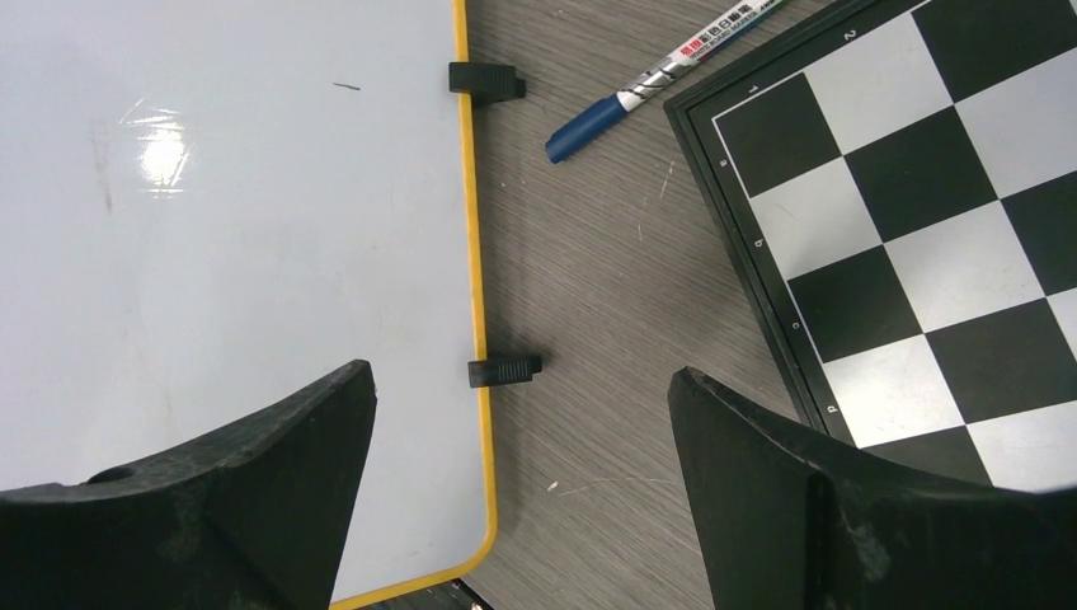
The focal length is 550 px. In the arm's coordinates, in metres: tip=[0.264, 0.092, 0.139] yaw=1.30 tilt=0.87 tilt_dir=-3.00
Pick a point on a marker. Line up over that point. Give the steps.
Marker: at (611, 108)
Spot straight below the gripper: (640, 325)
Error right in the picture ≈ -0.011 m
Error up in the picture ≈ 0.100 m
Picture right, in the arm's axes = (cos(yaw), sin(yaw)) = (cos(1.30), sin(1.30)) = (0.267, 0.964)
Picture up, in the arm's axes = (-sin(yaw), cos(yaw)) = (-0.964, 0.267)
Move = error right * picture right + error up * picture up = -0.011 * (0.267, 0.964) + 0.100 * (-0.964, 0.267) = (-0.099, 0.016) m
Target = tip + move = (0.264, 0.092) + (-0.099, 0.016) = (0.165, 0.108) m
Length of the move = sqrt((-0.099)^2 + 0.016^2) = 0.100 m
Lined up already (within 0.02 m)? 0.100 >= 0.02, so no
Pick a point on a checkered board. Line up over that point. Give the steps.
Checkered board: at (880, 136)
Spot straight below the gripper: (640, 325)
Error right in the picture ≈ 0.093 m
Error up in the picture ≈ 0.076 m
Picture right, in the arm's axes = (cos(yaw), sin(yaw)) = (cos(1.30), sin(1.30)) = (0.267, 0.964)
Picture up, in the arm's axes = (-sin(yaw), cos(yaw)) = (-0.964, 0.267)
Move = error right * picture right + error up * picture up = 0.093 * (0.267, 0.964) + 0.076 * (-0.964, 0.267) = (-0.048, 0.110) m
Target = tip + move = (0.264, 0.092) + (-0.048, 0.110) = (0.216, 0.202) m
Length of the move = sqrt((-0.048)^2 + 0.110^2) = 0.120 m
Lined up already (within 0.02 m)? 0.120 >= 0.02, so no
